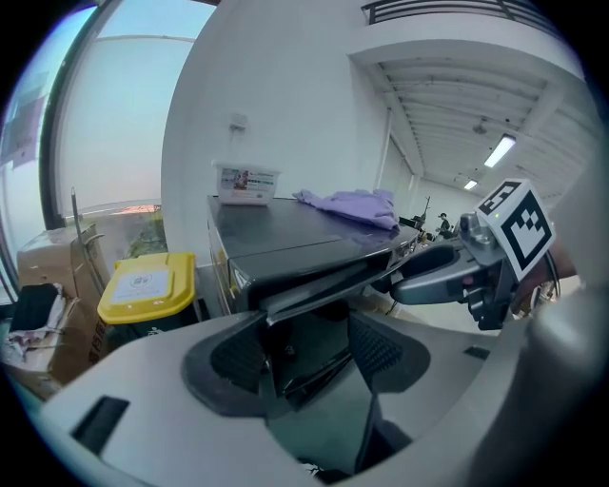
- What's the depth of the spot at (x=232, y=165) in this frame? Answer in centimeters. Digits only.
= 26
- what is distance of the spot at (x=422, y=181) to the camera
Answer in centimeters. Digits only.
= 391
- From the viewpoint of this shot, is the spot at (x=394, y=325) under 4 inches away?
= Yep
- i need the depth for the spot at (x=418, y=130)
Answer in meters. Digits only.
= 1.97
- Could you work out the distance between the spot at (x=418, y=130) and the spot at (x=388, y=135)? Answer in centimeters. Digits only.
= 124
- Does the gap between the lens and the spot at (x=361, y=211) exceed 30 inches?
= Nope
